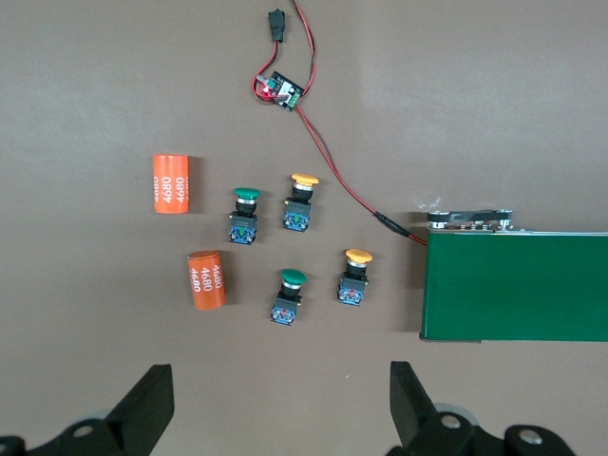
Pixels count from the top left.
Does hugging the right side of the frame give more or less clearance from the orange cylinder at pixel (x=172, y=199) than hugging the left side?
more
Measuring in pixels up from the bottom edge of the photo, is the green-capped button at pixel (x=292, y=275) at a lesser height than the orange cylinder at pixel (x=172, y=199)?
yes
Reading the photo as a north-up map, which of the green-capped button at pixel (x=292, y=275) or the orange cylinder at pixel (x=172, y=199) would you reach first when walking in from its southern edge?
the green-capped button
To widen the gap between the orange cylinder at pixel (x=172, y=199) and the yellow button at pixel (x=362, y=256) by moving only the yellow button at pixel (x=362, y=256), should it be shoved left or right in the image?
right
